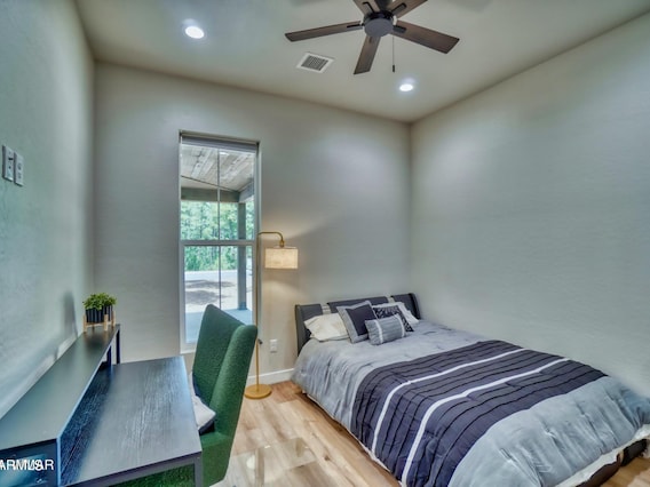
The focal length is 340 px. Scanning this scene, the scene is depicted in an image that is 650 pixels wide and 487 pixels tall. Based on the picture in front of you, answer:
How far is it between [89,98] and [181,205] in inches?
41.8

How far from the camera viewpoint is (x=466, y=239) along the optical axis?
3.57 meters

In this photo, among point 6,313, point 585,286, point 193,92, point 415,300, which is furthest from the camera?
point 415,300

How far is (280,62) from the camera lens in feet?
9.37

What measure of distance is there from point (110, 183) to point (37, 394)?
6.74 ft

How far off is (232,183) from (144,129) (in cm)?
88

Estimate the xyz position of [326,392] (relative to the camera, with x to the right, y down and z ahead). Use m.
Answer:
(0.02, 1.22, 2.77)

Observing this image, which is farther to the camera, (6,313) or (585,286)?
(585,286)

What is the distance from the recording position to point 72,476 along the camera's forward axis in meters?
0.99

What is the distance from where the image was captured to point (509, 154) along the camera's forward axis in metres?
3.15

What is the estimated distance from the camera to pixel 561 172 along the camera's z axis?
275 cm

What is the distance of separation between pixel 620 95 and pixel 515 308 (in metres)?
1.83

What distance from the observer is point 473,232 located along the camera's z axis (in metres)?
3.50

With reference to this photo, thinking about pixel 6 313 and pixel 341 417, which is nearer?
pixel 6 313

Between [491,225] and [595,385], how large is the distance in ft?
5.22

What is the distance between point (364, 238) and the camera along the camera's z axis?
397 cm

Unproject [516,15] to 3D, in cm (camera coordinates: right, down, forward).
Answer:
(130, -155, 228)

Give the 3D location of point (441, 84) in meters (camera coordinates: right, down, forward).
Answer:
(1.13, -1.54, 3.25)

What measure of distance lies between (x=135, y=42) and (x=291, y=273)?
2.34 metres

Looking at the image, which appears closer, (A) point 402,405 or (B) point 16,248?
(B) point 16,248

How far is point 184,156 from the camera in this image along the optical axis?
128 inches

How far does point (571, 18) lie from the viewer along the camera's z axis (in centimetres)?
231

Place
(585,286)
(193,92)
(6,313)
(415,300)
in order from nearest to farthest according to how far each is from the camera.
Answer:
1. (6,313)
2. (585,286)
3. (193,92)
4. (415,300)
